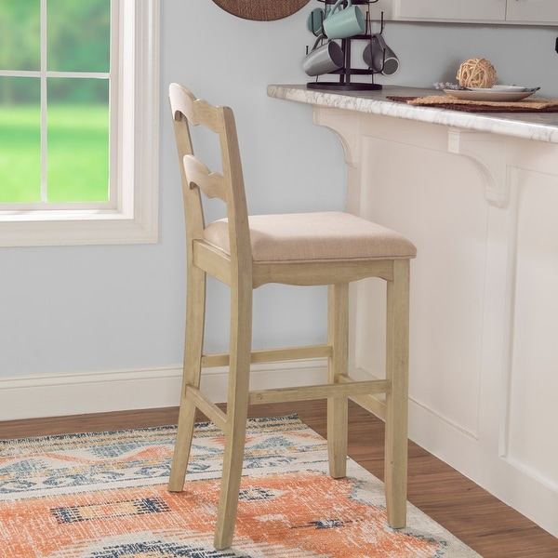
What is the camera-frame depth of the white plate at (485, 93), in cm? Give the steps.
Edges: (442, 90), (538, 90)
Real size across the line of sight ≈ 25.3 cm
Size in pixels = 538 - 442 = 96 px
Focal length ≈ 1620 px
Depth = focal length × real size / size in pixels = 1620 × 25.3 / 96 = 426.9 cm
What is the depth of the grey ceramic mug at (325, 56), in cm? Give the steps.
Edges: (302, 59), (343, 59)
Real size across the line of sight ≈ 13.2 cm
Size in pixels = 343 - 302 = 41 px
Depth = focal length × real size / size in pixels = 1620 × 13.2 / 41 = 521.6 cm
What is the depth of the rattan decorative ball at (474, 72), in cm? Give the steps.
Edges: (456, 74), (496, 74)
Real size across the line of sight ≈ 11.3 cm
Size in pixels = 496 - 456 = 40 px
Depth = focal length × real size / size in pixels = 1620 × 11.3 / 40 = 457.6 cm
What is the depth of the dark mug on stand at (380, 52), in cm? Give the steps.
Edges: (369, 40), (393, 74)
Real size across the line of sight ≈ 13.4 cm
Size in pixels = √((393 - 369)² + (74 - 40)²) = 42 px
Depth = focal length × real size / size in pixels = 1620 × 13.4 / 42 = 516.9 cm
